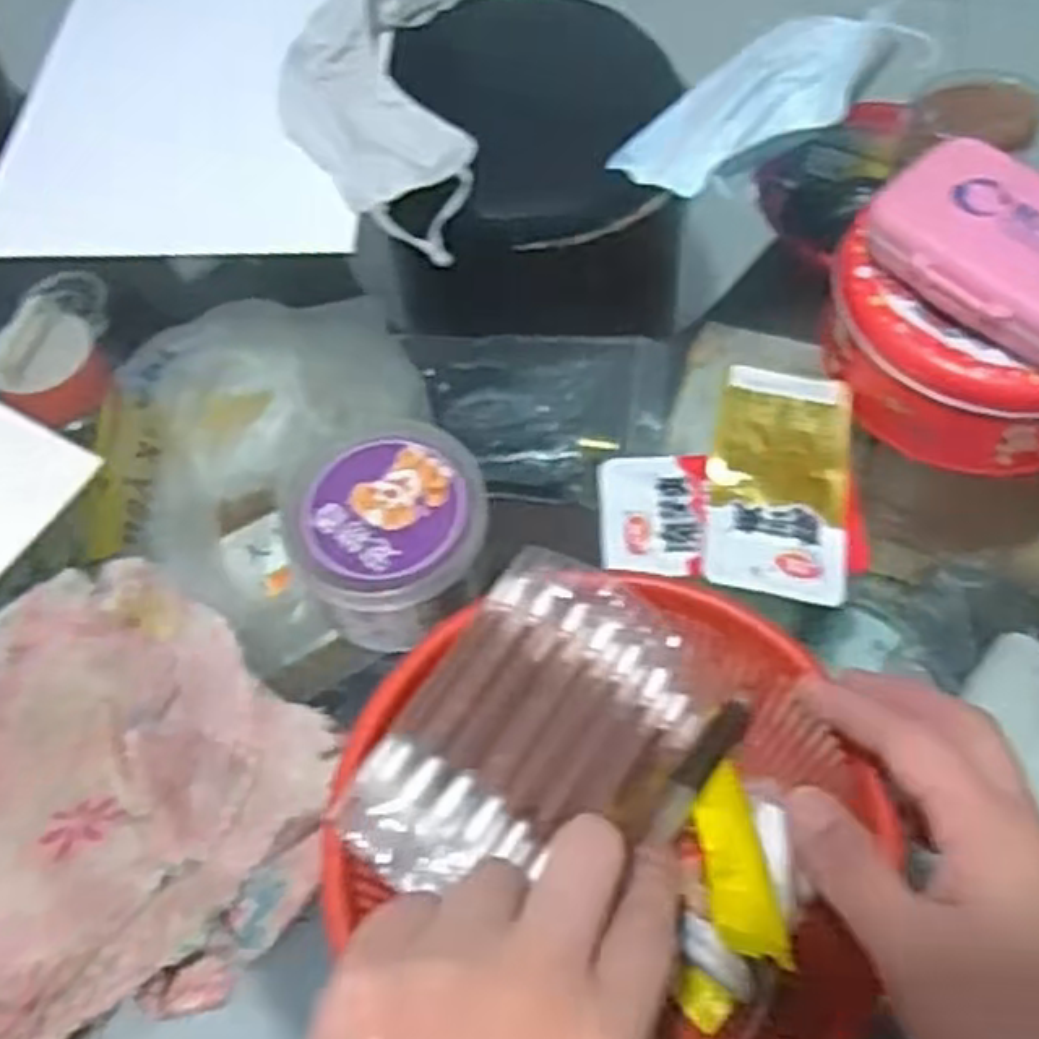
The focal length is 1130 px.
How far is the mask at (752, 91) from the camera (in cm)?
63.7
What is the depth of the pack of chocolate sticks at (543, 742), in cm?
35.6
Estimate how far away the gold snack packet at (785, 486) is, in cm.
48.7
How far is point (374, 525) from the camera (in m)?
0.429
